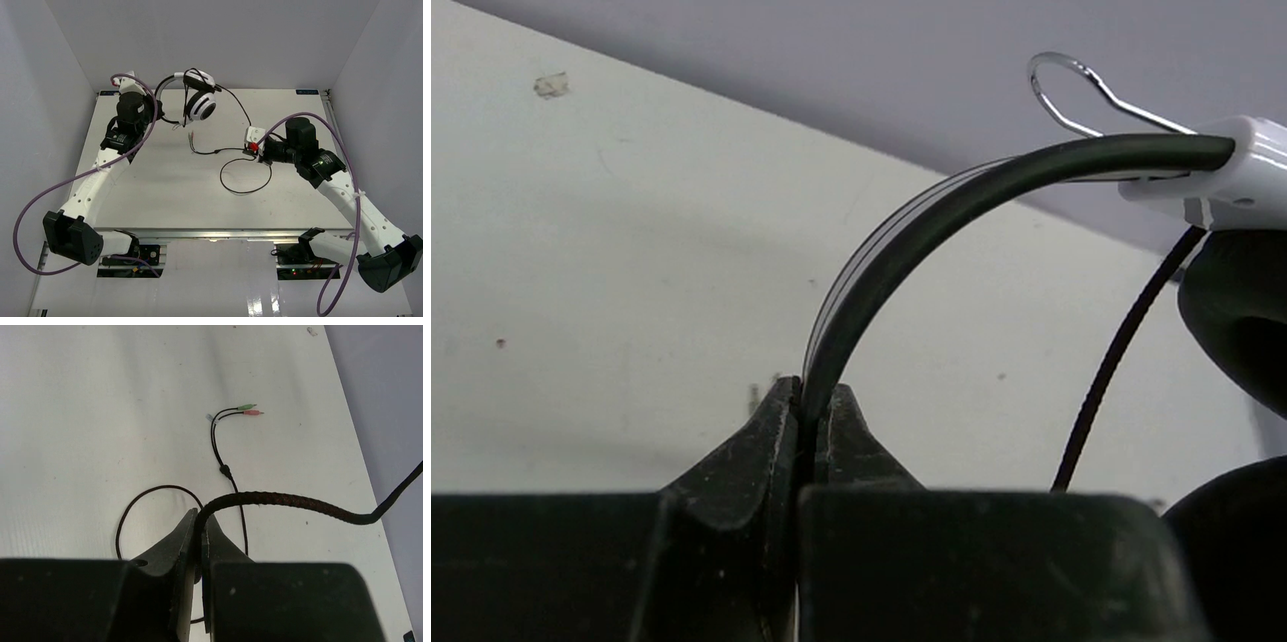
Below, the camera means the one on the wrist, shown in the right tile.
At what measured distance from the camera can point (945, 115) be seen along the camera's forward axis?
0.58 metres

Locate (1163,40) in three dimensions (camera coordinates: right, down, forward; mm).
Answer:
(250, -231, 498)

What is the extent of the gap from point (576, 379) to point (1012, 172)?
1.215 ft

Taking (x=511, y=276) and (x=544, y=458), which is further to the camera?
(x=511, y=276)

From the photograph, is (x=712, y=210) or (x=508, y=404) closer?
(x=508, y=404)

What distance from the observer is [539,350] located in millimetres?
401

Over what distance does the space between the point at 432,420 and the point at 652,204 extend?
22.0cm

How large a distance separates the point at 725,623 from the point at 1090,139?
0.11 m

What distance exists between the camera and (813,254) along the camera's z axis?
532mm

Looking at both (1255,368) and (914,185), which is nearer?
(1255,368)

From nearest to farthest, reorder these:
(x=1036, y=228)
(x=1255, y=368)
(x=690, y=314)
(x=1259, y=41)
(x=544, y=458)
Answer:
(x=1255, y=368) → (x=544, y=458) → (x=690, y=314) → (x=1259, y=41) → (x=1036, y=228)

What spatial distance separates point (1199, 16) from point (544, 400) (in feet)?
1.87

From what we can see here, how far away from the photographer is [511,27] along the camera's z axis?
0.48 m

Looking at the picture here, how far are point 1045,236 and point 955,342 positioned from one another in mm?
203

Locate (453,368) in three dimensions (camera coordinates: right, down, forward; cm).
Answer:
(-26.2, 3.1, 37.3)

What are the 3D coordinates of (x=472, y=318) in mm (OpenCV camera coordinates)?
(-259, -2, 389)

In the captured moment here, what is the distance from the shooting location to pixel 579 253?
437 millimetres

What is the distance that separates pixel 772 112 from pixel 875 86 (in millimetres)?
104

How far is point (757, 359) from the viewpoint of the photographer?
471 millimetres

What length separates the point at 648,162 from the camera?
1.608 feet

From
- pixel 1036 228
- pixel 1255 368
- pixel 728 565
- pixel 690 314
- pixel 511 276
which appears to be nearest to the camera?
pixel 728 565

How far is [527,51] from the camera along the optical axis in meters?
0.48

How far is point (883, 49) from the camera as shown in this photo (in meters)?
0.51
